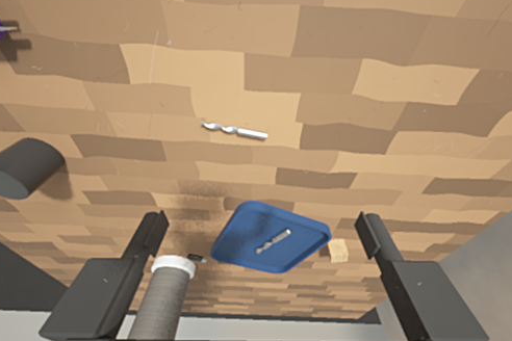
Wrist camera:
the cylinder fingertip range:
10.8 inches
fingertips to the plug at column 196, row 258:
14.4 inches
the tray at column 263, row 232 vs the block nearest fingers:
the tray
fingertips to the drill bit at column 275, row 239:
10.2 inches
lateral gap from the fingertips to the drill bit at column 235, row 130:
1.1 inches to the left
